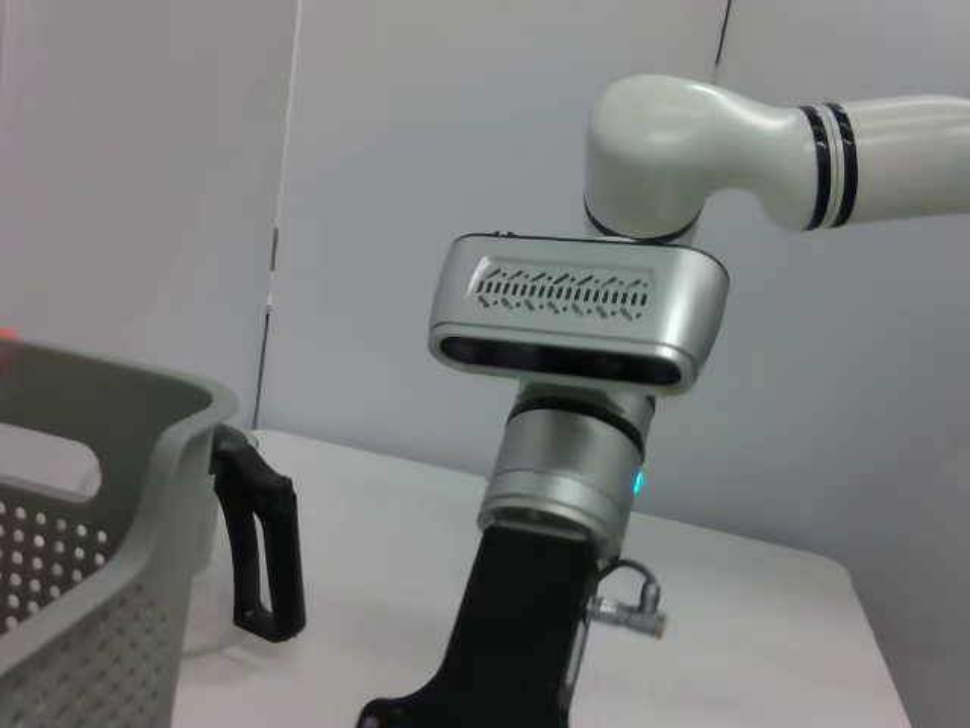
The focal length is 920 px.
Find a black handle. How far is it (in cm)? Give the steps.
Location: (250, 489)
Endpoints: (249, 445), (277, 642)
Span in pixels = √((277 - 249)² + (642 - 445)²) = 199 px
Actual span ≈ 11.1 cm
Distance from the camera = focal length · actual span / span in pixels = 920 · 11.1 / 199 = 51.3 cm
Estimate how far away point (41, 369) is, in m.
0.385
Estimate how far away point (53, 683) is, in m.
0.262
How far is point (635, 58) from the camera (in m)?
0.834
